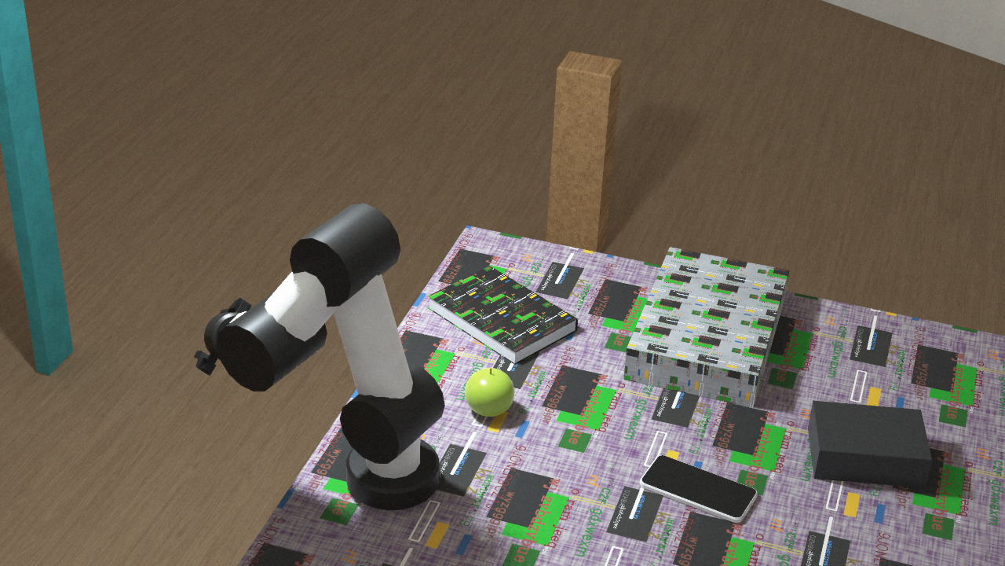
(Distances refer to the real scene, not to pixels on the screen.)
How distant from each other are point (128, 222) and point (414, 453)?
196.3 cm

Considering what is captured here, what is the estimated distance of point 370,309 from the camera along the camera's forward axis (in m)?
1.850

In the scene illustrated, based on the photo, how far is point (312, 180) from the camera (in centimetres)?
391.5

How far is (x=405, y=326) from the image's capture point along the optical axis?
90.16 inches

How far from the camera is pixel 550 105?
4.310 meters

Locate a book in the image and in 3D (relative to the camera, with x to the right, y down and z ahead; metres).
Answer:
(502, 314), at (0.001, 0.047, 2.286)

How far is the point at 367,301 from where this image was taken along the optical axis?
1846 millimetres

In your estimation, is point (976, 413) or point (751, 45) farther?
point (751, 45)

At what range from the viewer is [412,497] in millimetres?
1947

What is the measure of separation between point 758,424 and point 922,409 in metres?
0.242

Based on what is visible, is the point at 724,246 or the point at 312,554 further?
the point at 724,246

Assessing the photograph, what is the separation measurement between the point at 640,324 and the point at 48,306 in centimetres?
144.8

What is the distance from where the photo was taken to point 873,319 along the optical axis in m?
2.353

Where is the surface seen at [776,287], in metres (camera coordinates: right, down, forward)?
(0.410, 0.006, 2.314)

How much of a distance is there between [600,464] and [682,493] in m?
0.119

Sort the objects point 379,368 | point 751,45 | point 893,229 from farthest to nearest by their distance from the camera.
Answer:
point 751,45 → point 893,229 → point 379,368

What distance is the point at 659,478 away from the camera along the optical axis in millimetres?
2014

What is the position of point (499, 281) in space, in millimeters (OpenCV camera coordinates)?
(-4, -2, 2359)

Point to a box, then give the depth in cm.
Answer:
(868, 444), 202.5 cm
